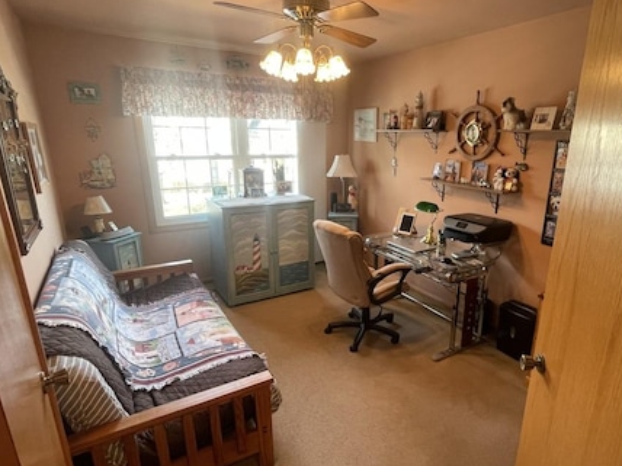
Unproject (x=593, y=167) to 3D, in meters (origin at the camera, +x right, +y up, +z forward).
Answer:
(0.70, 0.16, 0.86)

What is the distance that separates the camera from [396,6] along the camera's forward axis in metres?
2.35

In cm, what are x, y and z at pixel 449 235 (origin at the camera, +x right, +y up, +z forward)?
(110, -3, 287)

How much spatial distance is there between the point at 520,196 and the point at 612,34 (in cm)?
206

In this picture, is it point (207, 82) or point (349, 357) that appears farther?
point (207, 82)

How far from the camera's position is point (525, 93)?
2.53 metres

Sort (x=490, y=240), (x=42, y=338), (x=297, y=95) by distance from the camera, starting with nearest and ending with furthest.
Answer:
(x=42, y=338) < (x=490, y=240) < (x=297, y=95)

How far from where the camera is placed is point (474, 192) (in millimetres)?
3034

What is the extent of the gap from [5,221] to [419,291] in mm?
3298

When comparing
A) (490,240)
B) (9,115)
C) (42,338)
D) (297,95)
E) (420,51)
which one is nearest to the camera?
(42,338)

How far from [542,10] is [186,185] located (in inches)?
129

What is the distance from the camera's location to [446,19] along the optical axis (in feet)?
8.30

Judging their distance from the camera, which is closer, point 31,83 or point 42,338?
point 42,338

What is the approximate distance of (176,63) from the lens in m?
3.64

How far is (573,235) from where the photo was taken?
3.08 ft

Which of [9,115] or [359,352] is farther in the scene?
[359,352]

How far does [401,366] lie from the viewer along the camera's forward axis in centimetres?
264

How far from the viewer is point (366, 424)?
2.12m

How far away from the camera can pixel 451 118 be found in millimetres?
3145

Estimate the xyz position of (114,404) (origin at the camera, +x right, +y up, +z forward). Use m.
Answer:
(-0.74, -0.66, 1.57)

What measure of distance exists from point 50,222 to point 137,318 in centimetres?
86

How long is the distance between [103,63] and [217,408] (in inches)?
119

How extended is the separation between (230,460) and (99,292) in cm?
126
